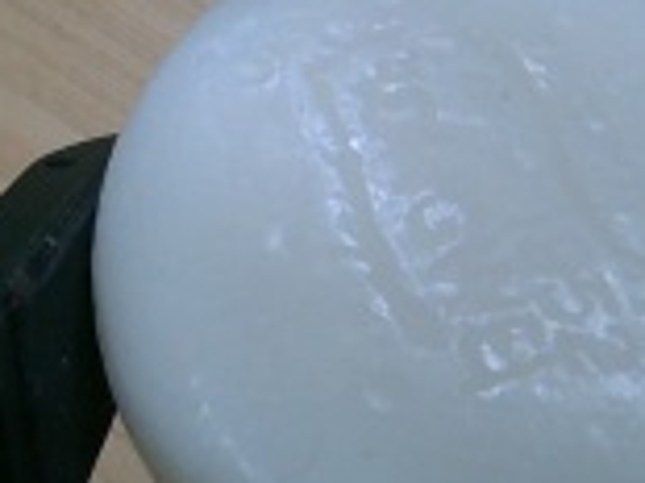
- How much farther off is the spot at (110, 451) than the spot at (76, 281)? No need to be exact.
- Approximately 112 mm
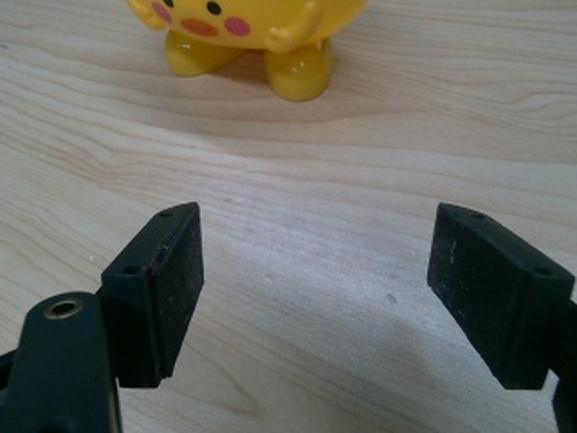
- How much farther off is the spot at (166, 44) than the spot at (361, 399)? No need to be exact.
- Approximately 80 mm
